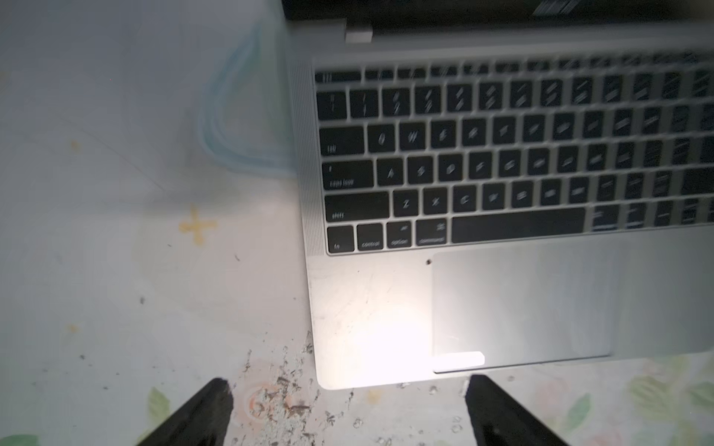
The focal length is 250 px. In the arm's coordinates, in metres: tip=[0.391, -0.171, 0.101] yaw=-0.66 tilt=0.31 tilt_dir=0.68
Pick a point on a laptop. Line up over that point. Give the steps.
Laptop: at (504, 132)
Spot straight below the gripper: (341, 296)
Error right in the picture: about 0.102 m
Error up in the picture: about 0.100 m
Picture right, in the arm's axes = (cos(yaw), sin(yaw)) = (cos(-0.66), sin(-0.66)) = (0.790, -0.613)
Picture up, in the arm's axes = (-sin(yaw), cos(yaw)) = (0.613, 0.790)
Move = error right * picture right + error up * picture up = 0.102 * (0.790, -0.613) + 0.100 * (0.613, 0.790) = (0.142, 0.016) m
Target = tip + move = (0.391, -0.171) + (0.142, 0.016) = (0.533, -0.155) m
Distance to move = sqrt(0.142^2 + 0.016^2) = 0.143 m
Lined up before the move (within 0.02 m)? 0.143 >= 0.02, so no
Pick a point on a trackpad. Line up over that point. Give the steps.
Trackpad: at (526, 304)
Spot straight below the gripper: (341, 296)
Error right in the picture: about 0.133 m
Error up in the picture: about -0.008 m
Picture right, in the arm's axes = (cos(yaw), sin(yaw)) = (cos(-0.66), sin(-0.66)) = (0.790, -0.613)
Picture up, in the arm's axes = (-sin(yaw), cos(yaw)) = (0.613, 0.790)
Move = error right * picture right + error up * picture up = 0.133 * (0.790, -0.613) + (-0.008) * (0.613, 0.790) = (0.100, -0.088) m
Target = tip + move = (0.391, -0.171) + (0.100, -0.088) = (0.491, -0.259) m
Distance to move = sqrt(0.100^2 + (-0.088)^2) = 0.133 m
Lined up before the move (within 0.02 m)? 0.133 >= 0.02, so no
